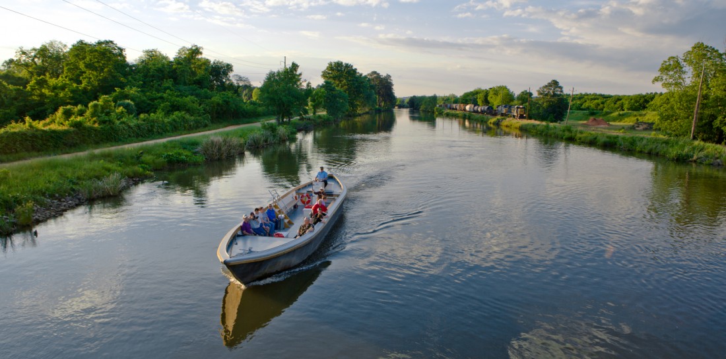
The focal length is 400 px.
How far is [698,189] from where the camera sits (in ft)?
79.4

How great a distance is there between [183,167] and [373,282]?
2158 centimetres

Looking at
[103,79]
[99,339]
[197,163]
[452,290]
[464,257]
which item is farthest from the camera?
[103,79]

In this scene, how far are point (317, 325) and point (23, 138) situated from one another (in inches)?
974

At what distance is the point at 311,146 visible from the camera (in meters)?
43.3

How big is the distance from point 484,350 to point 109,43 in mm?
52957

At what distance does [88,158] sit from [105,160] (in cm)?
93

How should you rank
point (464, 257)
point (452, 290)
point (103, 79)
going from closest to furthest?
point (452, 290), point (464, 257), point (103, 79)

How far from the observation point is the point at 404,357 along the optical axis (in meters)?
8.76

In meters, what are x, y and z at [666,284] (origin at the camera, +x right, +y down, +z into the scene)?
(9.17, 3.16, 12.20)

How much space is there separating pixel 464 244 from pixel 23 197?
18135 mm

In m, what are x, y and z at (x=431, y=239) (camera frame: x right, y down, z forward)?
(2.63, 2.30, 15.56)

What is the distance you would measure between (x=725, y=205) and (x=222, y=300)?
80.8 feet

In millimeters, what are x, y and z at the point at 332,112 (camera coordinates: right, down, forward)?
(-5748, -12823, 77438)

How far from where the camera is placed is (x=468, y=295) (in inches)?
446

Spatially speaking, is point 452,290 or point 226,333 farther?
point 452,290

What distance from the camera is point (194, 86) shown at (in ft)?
187

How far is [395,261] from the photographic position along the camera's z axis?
44.2ft

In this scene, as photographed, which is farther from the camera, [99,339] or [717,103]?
[717,103]

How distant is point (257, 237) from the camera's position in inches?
497

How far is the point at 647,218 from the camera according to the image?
18375 millimetres

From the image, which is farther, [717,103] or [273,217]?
[717,103]

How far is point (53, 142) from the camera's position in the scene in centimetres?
2614
